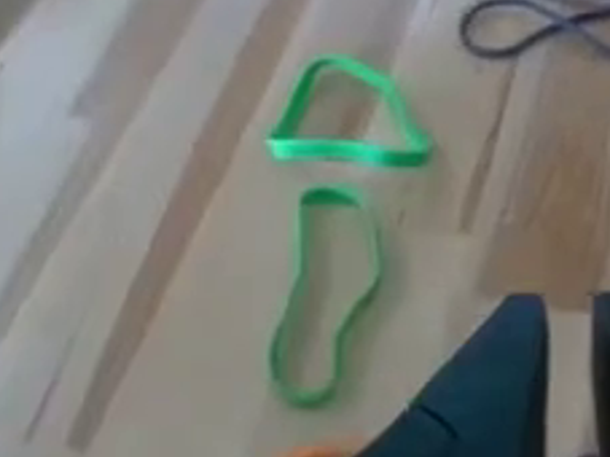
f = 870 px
Looking through the camera, the surface at (479, 165) is about two hundred eighty-nine millimetres away.
The distance between the lens and the surface at (350, 116) is three hundred fifteen millimetres.
The surface at (468, 57) sits three hundred nineteen millimetres from the camera.
The distance from the camera to the surface at (165, 122) is three hundred thirty-three millimetres.
The camera depth at the surface at (127, 49) is three hundred sixty-one millimetres.
